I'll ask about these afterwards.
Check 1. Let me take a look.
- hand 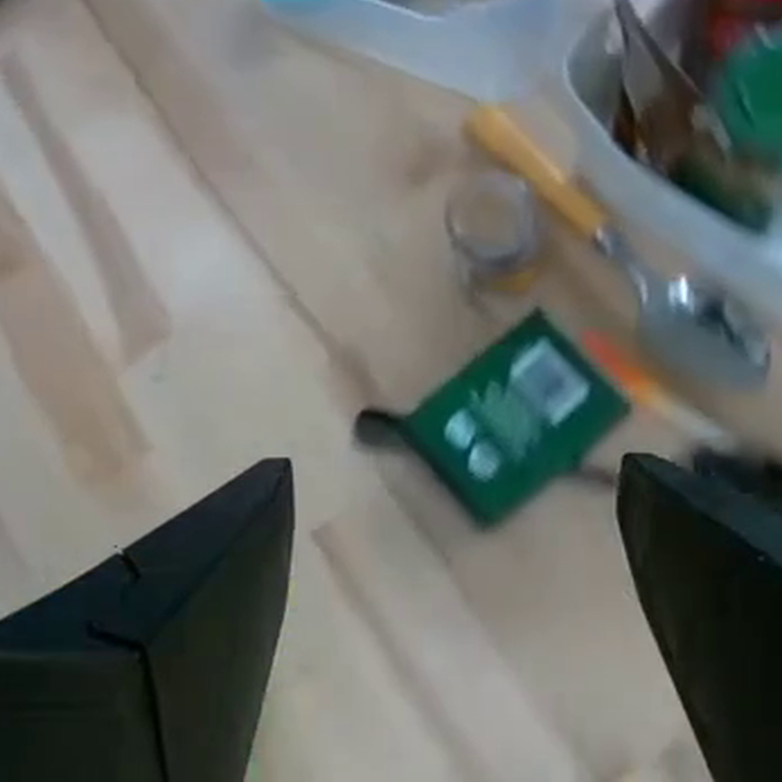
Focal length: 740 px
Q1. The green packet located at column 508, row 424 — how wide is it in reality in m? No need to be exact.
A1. Approx. 0.08 m

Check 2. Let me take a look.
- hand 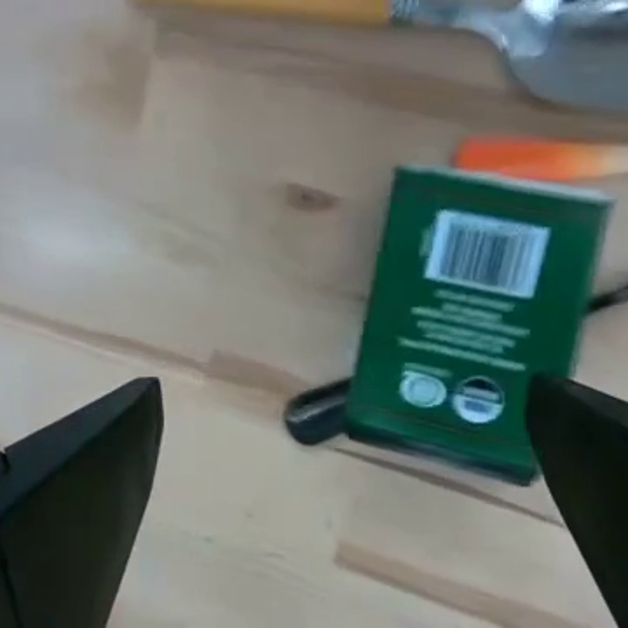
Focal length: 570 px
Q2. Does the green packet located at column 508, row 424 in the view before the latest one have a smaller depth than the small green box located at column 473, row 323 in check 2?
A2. No

